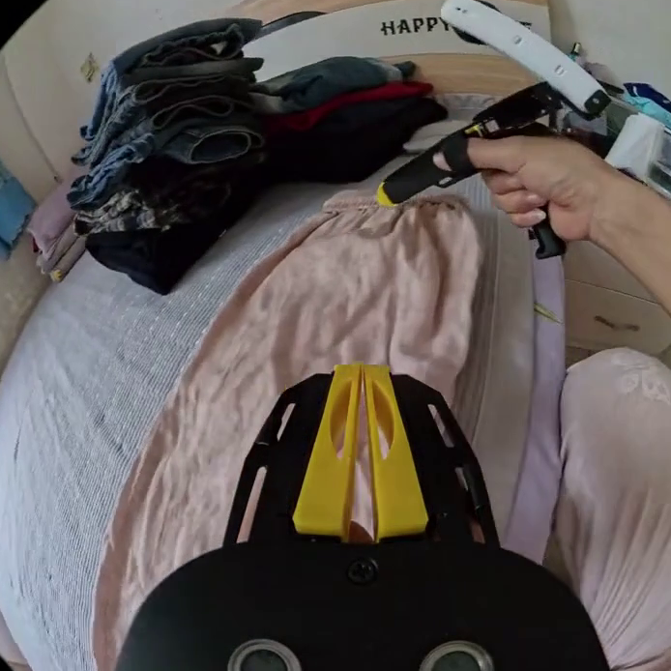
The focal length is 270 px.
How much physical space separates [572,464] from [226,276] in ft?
1.88

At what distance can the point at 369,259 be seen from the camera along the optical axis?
0.31 metres

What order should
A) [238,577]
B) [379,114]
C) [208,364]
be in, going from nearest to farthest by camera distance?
[238,577] → [208,364] → [379,114]

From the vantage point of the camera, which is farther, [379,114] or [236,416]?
[379,114]

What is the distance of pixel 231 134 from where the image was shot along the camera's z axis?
0.42 metres

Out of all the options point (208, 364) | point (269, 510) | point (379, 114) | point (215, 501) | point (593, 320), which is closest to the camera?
point (269, 510)

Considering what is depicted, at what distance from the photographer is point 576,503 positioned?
168mm

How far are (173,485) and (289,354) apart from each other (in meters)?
0.20

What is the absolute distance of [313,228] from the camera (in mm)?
371

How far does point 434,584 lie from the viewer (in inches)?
1.47

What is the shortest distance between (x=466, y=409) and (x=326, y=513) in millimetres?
219

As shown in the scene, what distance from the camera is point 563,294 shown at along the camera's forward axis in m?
0.29

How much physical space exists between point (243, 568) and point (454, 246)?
1.108ft

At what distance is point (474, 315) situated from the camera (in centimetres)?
28.7

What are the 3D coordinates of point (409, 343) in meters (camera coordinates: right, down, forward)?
(0.069, 0.007, 0.251)

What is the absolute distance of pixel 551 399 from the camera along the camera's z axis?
0.22 m

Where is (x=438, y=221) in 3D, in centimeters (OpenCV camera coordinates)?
(12.4, -14.4, 31.1)

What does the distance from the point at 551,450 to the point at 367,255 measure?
0.957ft

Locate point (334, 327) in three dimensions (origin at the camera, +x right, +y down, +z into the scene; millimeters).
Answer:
(-2, -9, 287)

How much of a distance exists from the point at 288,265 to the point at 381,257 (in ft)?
0.39

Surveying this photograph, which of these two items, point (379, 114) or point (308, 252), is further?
point (379, 114)

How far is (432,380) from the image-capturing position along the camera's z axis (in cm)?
21.9

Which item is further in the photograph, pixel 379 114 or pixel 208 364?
pixel 379 114
